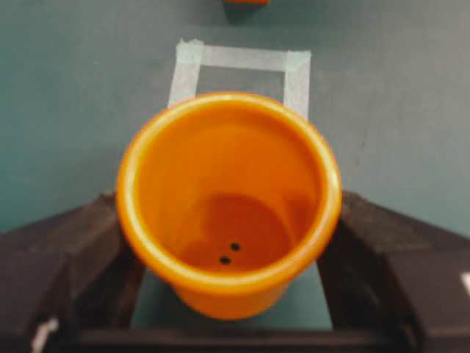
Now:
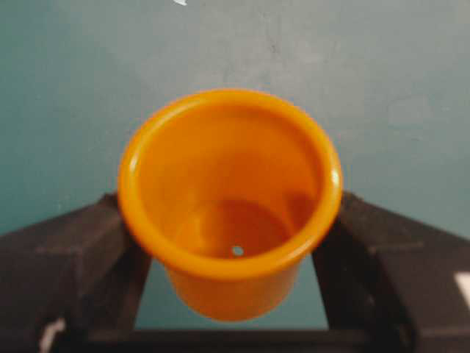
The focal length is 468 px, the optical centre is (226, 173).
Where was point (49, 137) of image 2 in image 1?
out of view
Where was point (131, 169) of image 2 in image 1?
moved
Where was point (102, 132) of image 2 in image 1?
out of view
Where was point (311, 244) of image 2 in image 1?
moved
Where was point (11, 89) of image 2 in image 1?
out of view
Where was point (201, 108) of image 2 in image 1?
moved
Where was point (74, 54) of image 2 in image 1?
out of view
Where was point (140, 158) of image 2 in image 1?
moved
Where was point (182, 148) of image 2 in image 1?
moved
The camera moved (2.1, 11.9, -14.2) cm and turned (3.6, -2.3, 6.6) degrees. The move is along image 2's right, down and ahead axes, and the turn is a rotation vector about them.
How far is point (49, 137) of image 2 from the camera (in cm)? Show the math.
Same point in image 1: out of view, so can't triangulate
Depth ~ 26.8 cm
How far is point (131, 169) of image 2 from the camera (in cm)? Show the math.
Same point in image 1: it moved, so can't triangulate
Depth ~ 11.6 cm
